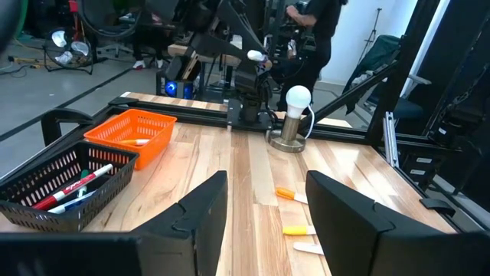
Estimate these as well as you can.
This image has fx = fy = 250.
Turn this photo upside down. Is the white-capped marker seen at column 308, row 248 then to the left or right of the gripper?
Left
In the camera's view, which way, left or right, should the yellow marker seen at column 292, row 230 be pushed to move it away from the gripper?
Right
